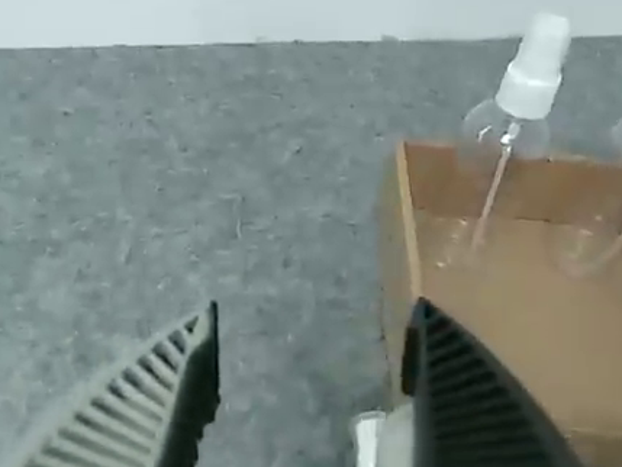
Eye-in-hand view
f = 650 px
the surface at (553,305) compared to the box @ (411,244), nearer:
The box @ (411,244).
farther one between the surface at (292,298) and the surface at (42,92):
The surface at (42,92).
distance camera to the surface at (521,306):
38 centimetres.
